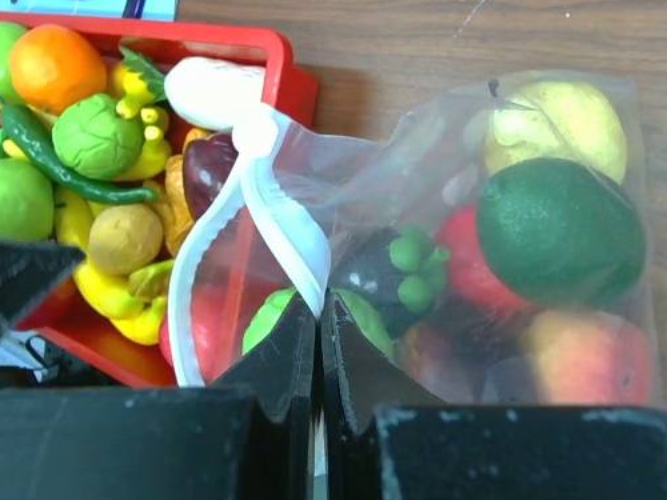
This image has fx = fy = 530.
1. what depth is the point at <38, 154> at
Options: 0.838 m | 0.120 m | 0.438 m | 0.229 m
0.438 m
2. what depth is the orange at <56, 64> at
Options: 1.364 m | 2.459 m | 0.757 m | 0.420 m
0.420 m
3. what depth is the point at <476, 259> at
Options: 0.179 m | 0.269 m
0.269 m
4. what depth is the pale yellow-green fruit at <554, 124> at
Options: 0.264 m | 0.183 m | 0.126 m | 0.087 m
0.264 m
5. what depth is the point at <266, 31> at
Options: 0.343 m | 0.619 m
0.343 m
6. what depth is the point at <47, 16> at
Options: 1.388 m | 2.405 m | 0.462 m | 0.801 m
0.462 m
